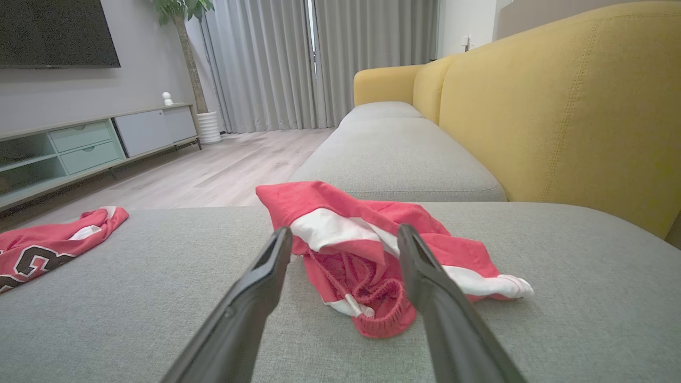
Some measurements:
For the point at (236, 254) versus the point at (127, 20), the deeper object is the point at (127, 20).
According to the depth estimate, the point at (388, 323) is 204 mm from the camera.
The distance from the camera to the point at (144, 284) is 293 mm.
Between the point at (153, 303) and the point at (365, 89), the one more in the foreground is the point at (153, 303).
